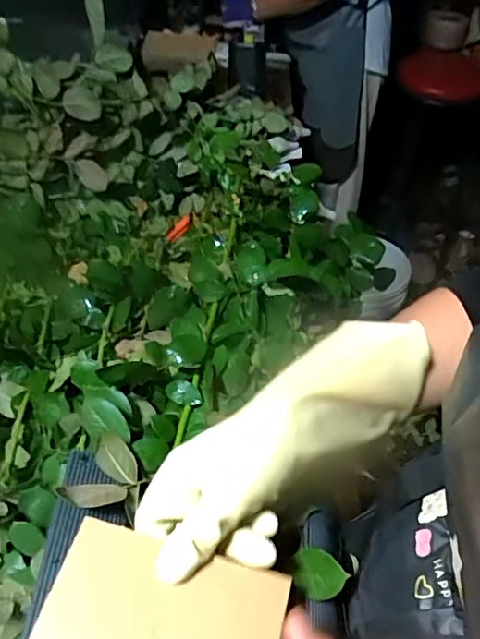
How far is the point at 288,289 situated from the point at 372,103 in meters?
1.335

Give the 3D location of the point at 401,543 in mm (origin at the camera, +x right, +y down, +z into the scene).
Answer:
(115, 160, 358)

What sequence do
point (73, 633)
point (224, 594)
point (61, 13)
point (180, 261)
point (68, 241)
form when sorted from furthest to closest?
point (61, 13) → point (68, 241) → point (180, 261) → point (224, 594) → point (73, 633)

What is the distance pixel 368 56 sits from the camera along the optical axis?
1.632 meters

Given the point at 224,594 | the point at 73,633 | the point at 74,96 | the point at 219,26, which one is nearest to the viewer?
the point at 73,633

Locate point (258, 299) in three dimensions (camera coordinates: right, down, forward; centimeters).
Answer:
(2.3, -1.4, 60.7)

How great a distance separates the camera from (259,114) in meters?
1.133

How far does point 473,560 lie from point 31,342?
0.583 metres

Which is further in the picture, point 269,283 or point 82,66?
point 82,66

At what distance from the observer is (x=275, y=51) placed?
1.650 metres

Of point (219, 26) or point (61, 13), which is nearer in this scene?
point (61, 13)

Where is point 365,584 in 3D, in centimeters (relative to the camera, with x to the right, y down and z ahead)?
(9.6, 20.5, 38.3)

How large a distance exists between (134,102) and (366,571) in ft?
2.835

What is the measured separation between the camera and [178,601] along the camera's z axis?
0.320 metres

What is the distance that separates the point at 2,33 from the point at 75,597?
2.917 ft

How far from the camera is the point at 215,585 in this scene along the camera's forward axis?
0.330 metres

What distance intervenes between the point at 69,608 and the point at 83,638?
1.9cm

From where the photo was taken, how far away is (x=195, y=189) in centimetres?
102.2

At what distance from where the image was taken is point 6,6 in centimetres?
131.4

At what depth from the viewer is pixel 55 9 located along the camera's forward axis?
1298 mm

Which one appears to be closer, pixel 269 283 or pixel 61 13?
pixel 269 283

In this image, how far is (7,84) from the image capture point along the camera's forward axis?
3.116ft

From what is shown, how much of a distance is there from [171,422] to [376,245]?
1.261 ft
